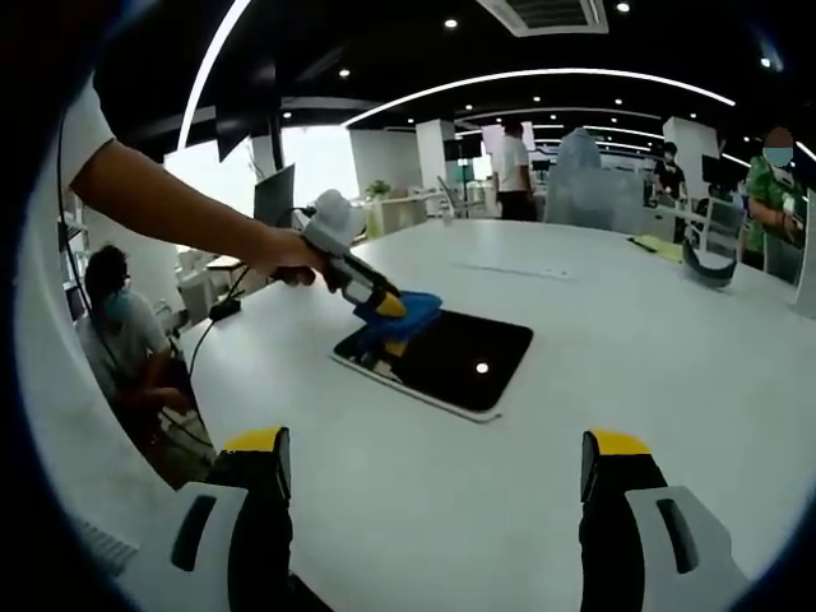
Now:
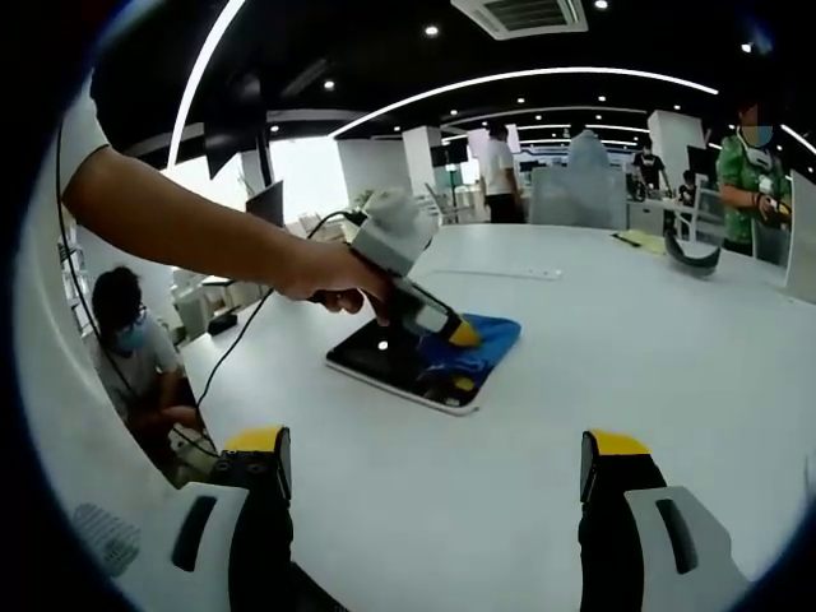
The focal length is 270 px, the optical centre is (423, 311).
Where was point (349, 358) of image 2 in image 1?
[356, 353]
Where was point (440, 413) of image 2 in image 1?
[446, 413]
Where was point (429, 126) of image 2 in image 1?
[442, 120]
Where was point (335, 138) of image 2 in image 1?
[348, 127]
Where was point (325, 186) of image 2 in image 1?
[336, 173]
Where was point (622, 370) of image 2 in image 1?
[633, 379]
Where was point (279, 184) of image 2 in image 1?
[290, 168]
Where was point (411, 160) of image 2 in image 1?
[423, 152]
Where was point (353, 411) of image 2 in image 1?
[357, 407]
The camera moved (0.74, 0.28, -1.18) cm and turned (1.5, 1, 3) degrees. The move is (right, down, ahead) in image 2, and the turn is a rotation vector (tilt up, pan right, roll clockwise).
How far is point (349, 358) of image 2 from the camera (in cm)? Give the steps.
In image 1: (356, 353)
Lens distortion: small
Without the rotation = (356, 353) rotated by (-1.5, -1, -3) degrees = (353, 364)
Shift in y = 364 − 358 = 6 px, too small to triangulate
Estimated depth ≈ 35.2 cm
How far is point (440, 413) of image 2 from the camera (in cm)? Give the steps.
In image 1: (446, 413)
Lens distortion: small
Without the rotation = (446, 413) rotated by (-1.5, -1, -3) degrees = (447, 420)
Shift in x = 447 − 440 = 7 px, too small to triangulate
Estimated depth ≈ 24.8 cm
